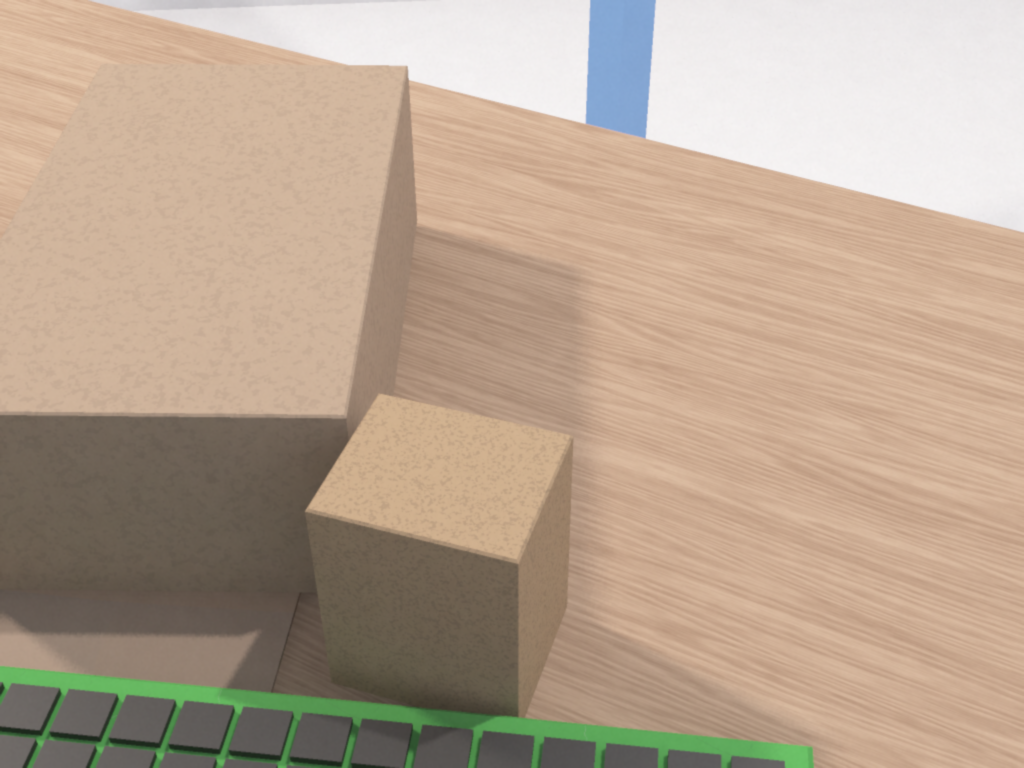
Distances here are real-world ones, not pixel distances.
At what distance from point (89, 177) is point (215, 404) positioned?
0.158m

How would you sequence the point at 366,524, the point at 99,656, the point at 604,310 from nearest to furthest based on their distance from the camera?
the point at 366,524 → the point at 99,656 → the point at 604,310

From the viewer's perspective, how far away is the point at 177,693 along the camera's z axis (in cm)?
41.0

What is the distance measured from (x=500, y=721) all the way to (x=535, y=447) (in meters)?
0.087

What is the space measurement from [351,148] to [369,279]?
0.094 m

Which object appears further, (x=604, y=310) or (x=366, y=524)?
(x=604, y=310)

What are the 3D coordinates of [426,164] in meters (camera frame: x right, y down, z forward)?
(-0.046, -0.118, 0.691)

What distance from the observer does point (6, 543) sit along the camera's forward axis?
445mm

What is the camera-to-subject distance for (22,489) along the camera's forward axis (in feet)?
1.404

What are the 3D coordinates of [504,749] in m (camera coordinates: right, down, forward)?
(-0.002, 0.111, 0.391)

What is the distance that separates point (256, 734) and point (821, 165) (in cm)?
206.1

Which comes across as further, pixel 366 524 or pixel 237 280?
pixel 237 280

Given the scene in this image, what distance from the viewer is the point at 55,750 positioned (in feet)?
1.282

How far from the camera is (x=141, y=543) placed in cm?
44.4

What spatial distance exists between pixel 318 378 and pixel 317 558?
0.062m

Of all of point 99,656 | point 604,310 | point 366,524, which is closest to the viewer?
point 366,524

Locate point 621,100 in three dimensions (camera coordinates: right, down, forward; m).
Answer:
(0.140, -0.363, 1.641)

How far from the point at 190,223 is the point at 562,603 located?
201mm

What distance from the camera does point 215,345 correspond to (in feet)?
1.417

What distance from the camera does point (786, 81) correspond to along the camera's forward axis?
8.327ft

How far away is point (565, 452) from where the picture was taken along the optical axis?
0.397m

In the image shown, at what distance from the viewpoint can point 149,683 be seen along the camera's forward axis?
1.356 ft

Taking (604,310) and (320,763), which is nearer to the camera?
(320,763)
